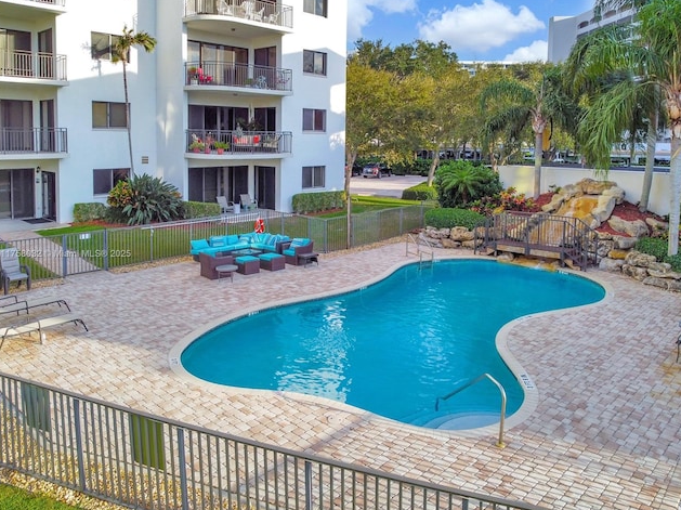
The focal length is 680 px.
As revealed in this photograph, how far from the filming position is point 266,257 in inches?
854

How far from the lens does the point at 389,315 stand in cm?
1796

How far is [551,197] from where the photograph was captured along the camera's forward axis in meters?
28.3

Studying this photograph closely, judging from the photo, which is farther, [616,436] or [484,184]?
[484,184]

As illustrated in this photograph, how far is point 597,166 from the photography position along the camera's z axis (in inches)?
846

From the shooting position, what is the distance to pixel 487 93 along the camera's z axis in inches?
1156

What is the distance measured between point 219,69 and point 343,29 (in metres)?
7.22

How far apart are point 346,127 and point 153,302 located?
2502cm

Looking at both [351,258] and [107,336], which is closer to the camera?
[107,336]

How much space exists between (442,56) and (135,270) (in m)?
43.2

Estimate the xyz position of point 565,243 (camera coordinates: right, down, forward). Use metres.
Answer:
(7.83, -0.41, 23.80)

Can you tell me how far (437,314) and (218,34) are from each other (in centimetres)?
1982

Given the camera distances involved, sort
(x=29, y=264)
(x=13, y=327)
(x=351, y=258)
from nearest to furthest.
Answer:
(x=13, y=327) → (x=29, y=264) → (x=351, y=258)

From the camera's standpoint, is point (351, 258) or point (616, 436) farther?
point (351, 258)

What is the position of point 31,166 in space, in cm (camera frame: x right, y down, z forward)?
(-1301, -374, 2881)

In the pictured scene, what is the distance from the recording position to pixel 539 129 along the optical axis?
2908 cm

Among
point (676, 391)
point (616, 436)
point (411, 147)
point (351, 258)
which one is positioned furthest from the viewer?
point (411, 147)

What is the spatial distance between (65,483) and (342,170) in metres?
29.6

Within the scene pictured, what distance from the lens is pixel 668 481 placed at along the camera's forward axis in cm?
875

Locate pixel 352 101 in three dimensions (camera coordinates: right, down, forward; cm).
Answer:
(69, -890, 3959)

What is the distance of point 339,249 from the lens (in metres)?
25.4

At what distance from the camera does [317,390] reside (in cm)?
1271

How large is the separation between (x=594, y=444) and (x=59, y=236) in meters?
15.5
